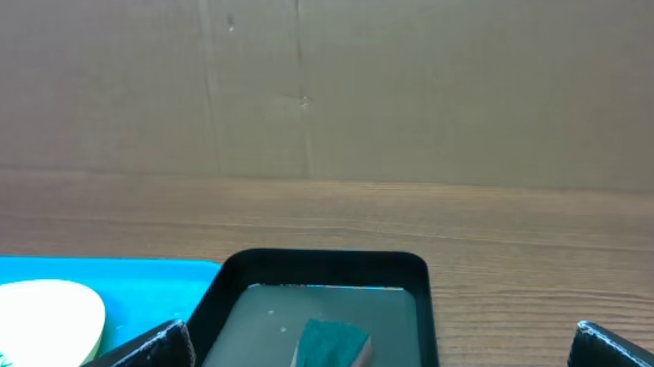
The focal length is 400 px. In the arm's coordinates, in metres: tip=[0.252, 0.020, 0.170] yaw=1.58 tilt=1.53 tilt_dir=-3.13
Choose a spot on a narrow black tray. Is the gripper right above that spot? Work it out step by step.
Narrow black tray: at (258, 266)
Going straight down, the gripper lands: below the image
Error right in the image ≈ -0.120 m
Error up in the image ≈ 0.247 m
Image right, in the arm's axes = (cos(yaw), sin(yaw)) = (cos(1.58), sin(1.58)) = (-0.009, 1.000)
Image up, in the arm's axes = (-sin(yaw), cos(yaw)) = (-1.000, -0.009)
Move = error right × image right + error up × image up = -0.120 × (-0.009, 1.000) + 0.247 × (-1.000, -0.009) = (-0.246, -0.122) m
New position = tip + move = (0.252, 0.020) + (-0.246, -0.122) = (0.006, -0.102) m
Length of the move = √((-0.246)² + (-0.122)²) = 0.275 m
Lined up (within 0.02 m)? 0.275 ≥ 0.02, so no
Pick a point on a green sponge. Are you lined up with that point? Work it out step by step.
Green sponge: at (331, 356)
Going straight down, the gripper lands: below the image
Error right in the image ≈ -0.035 m
Error up in the image ≈ 0.133 m
Image right, in the arm's axes = (cos(yaw), sin(yaw)) = (cos(1.58), sin(1.58)) = (-0.009, 1.000)
Image up, in the arm's axes = (-sin(yaw), cos(yaw)) = (-1.000, -0.009)
Move = error right × image right + error up × image up = -0.035 × (-0.009, 1.000) + 0.133 × (-1.000, -0.009) = (-0.133, -0.036) m
New position = tip + move = (0.252, 0.020) + (-0.133, -0.036) = (0.119, -0.016) m
Length of the move = √((-0.133)² + (-0.036)²) = 0.138 m
Lined up (within 0.02 m)? 0.138 ≥ 0.02, so no
